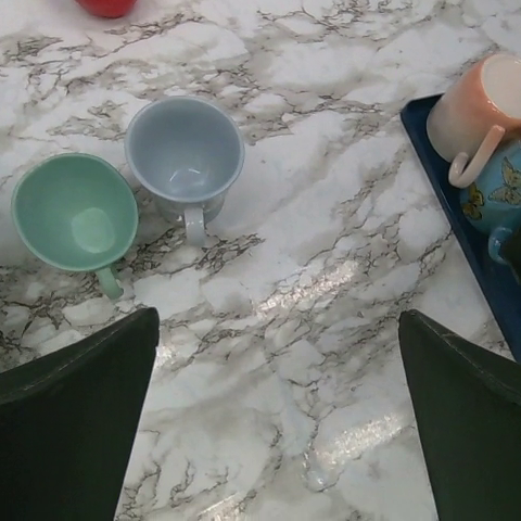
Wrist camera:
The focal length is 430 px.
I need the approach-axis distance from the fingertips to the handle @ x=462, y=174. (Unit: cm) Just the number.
27.2

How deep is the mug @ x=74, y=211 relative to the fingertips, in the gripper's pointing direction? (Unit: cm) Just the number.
19.1

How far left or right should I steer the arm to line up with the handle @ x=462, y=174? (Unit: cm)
right 17.9

